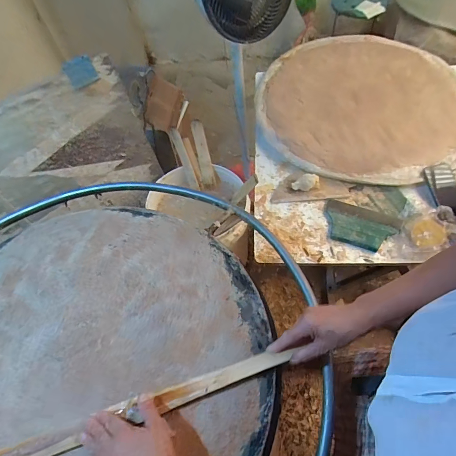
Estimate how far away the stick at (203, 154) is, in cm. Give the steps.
Endpoints: (193, 120), (211, 189)
True size ≈ 20.6 cm
Apparent size = √((211 - 193)² + (189 - 120)²) = 71 px
Focal length ≈ 330 px
Distance from the camera = focal length · true size / apparent size = 330 · 20.6 / 71 = 95.7 cm
